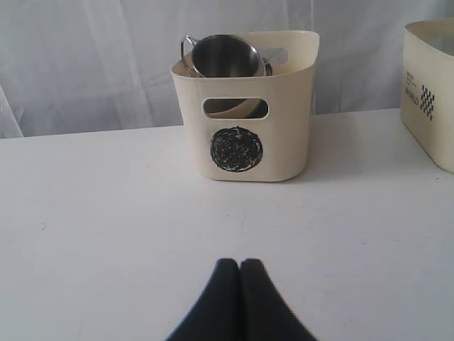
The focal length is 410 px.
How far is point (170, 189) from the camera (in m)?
0.535
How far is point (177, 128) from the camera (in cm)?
72.0
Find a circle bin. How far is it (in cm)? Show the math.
Location: (263, 149)
Edges: (179, 106), (310, 106)
Apparent size = 310 - 179 = 131 px
Physical size ≈ 15.8 cm
Distance = focal length × physical size / apparent size = 410 × 15.8 / 131 = 49.5 cm
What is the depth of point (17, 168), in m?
0.633
